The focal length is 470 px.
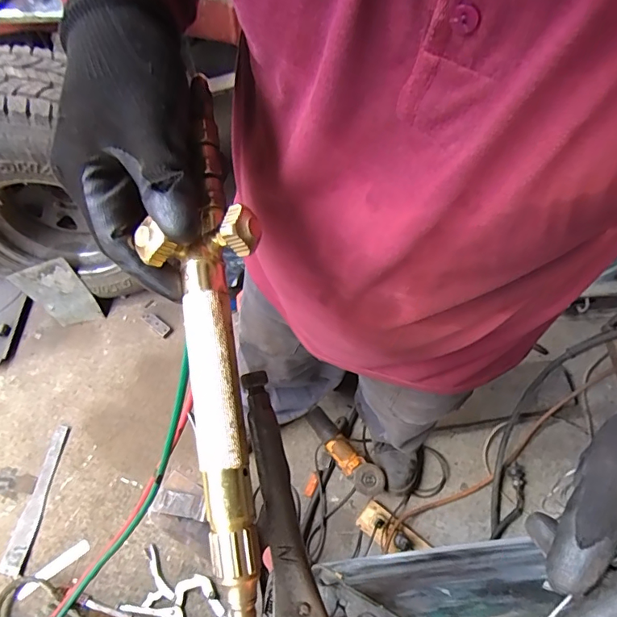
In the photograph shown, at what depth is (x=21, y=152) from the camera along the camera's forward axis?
3.456 feet

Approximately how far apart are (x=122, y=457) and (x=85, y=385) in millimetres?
282

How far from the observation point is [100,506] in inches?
49.50

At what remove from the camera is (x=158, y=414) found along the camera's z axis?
1407 millimetres

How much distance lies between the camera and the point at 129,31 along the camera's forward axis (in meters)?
0.256

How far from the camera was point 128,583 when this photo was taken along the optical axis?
115.8cm

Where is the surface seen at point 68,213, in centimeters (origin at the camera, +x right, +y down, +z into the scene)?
(-77.5, -30.2, 148.9)

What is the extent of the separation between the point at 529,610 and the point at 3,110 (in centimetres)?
127.2

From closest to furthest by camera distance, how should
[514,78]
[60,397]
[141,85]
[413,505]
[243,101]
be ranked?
[514,78] → [141,85] → [243,101] → [413,505] → [60,397]

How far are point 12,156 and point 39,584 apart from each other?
108.9 cm

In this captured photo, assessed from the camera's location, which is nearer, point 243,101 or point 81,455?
point 243,101

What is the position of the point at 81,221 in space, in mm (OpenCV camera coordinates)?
(-752, -282, 1522)

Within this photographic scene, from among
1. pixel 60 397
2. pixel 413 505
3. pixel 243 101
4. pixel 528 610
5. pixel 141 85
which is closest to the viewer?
pixel 141 85

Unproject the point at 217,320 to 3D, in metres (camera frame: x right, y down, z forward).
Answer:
(-0.052, 0.008, 0.263)

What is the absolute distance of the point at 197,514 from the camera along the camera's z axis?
3.215 feet

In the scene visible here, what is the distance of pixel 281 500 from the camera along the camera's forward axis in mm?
272

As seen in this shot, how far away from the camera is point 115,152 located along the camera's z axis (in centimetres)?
25.7

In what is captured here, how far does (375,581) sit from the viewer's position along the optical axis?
355mm

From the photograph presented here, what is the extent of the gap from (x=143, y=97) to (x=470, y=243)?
0.200m

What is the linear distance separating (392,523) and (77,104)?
120.3 cm

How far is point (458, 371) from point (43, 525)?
1.261 metres

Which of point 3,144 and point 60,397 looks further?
point 60,397

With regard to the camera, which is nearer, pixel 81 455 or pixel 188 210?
pixel 188 210
